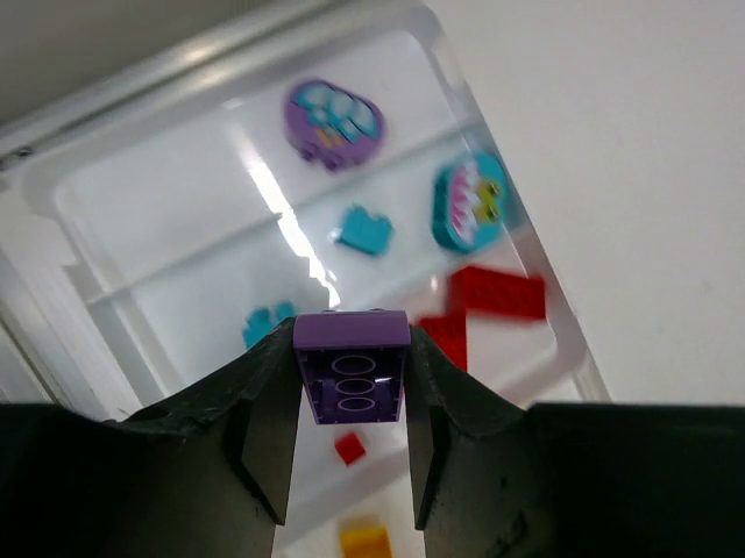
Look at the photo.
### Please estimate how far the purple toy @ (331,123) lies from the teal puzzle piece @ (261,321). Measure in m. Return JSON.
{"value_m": 0.129}

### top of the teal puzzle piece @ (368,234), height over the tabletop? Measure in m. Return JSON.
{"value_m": 0.041}

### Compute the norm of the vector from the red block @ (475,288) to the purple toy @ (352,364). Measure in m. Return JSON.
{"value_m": 0.175}

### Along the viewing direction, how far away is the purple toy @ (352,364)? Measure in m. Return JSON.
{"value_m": 0.136}

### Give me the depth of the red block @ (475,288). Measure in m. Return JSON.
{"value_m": 0.294}

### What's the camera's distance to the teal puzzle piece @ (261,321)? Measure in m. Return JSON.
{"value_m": 0.288}

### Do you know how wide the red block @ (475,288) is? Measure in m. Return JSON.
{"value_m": 0.029}

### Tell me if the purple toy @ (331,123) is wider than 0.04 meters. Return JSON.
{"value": true}

